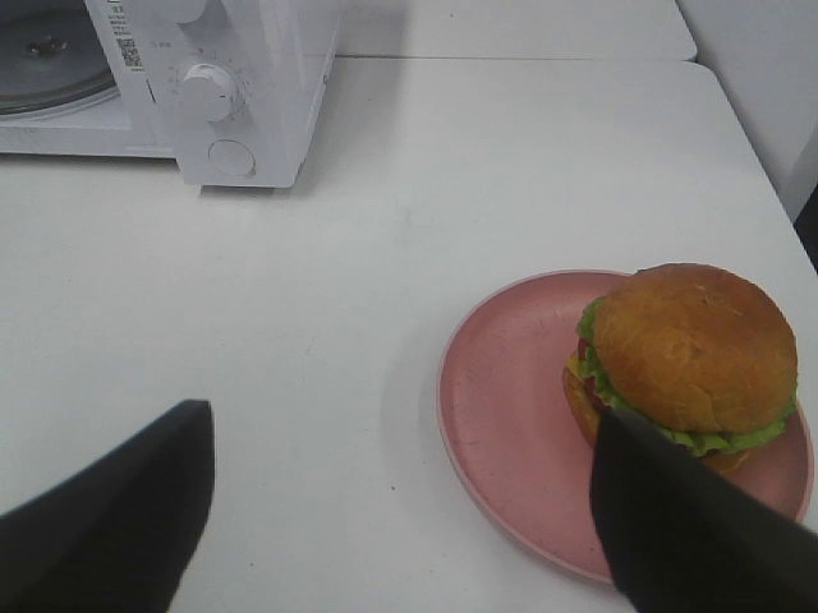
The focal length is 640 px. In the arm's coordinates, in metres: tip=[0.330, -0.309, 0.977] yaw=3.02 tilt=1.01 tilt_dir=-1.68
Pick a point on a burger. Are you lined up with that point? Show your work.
Burger: at (688, 353)
Spot straight below the gripper: below the picture
Offset right in the picture ≈ 0.131 m
Offset up in the picture ≈ 0.107 m
Picture right, in the arm's axes = (cos(yaw), sin(yaw)) = (cos(3.02), sin(3.02)) = (-0.993, 0.121)
Picture up, in the arm's axes = (-sin(yaw), cos(yaw)) = (-0.121, -0.993)
Move = offset right × picture right + offset up × picture up = 0.131 × (-0.993, 0.121) + 0.107 × (-0.121, -0.993) = (-0.143, -0.090) m
New position = tip + move = (0.330, -0.309) + (-0.143, -0.090) = (0.187, -0.399) m
Length of the move = √((-0.143)² + (-0.090)²) = 0.169 m
Lined up (within 0.02 m)? 0.169 ≥ 0.02, so no
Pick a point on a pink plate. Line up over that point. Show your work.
Pink plate: at (511, 423)
Spot straight below the gripper: below the picture
Offset right in the picture ≈ 0.063 m
Offset up in the picture ≈ 0.117 m
Picture right, in the arm's axes = (cos(yaw), sin(yaw)) = (cos(3.02), sin(3.02)) = (-0.993, 0.121)
Picture up, in the arm's axes = (-sin(yaw), cos(yaw)) = (-0.121, -0.993)
Move = offset right × picture right + offset up × picture up = 0.063 × (-0.993, 0.121) + 0.117 × (-0.121, -0.993) = (-0.077, -0.109) m
New position = tip + move = (0.330, -0.309) + (-0.077, -0.109) = (0.253, -0.418) m
Length of the move = √((-0.077)² + (-0.109)²) = 0.133 m
Lined up before moving (within 0.02 m)? 0.133 ≥ 0.02, so no
